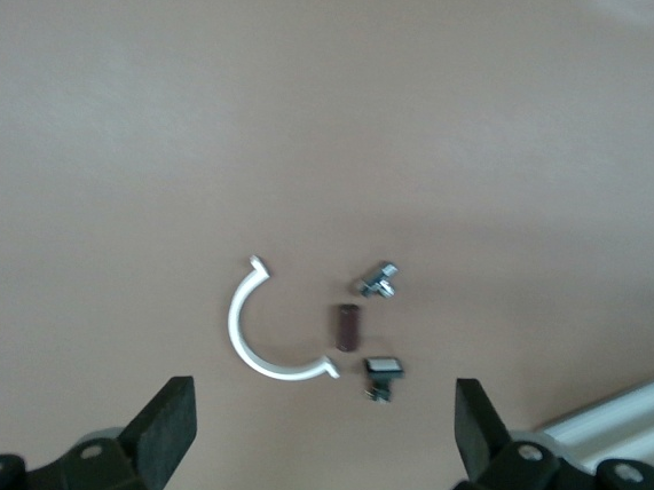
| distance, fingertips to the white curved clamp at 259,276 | 0.435 m |
